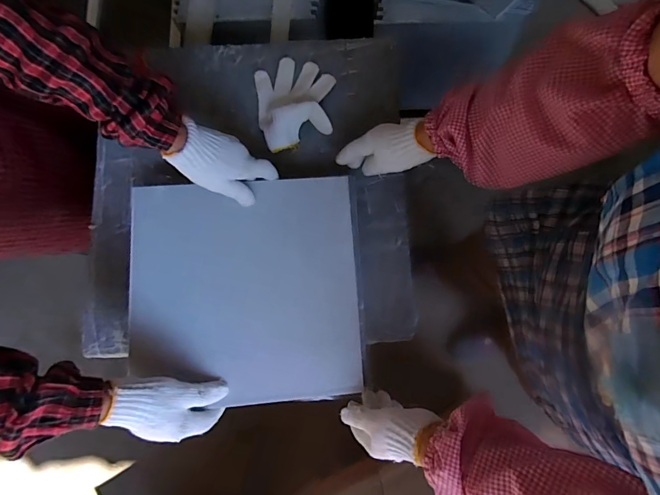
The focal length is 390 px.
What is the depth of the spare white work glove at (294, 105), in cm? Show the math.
Endpoints: (286, 57), (286, 150)
True size: about 14.9 cm
Apparent size = 150 - 57 = 93 px
Depth = focal length * true size / apparent size = 390 * 14.9 / 93 = 62.5 cm
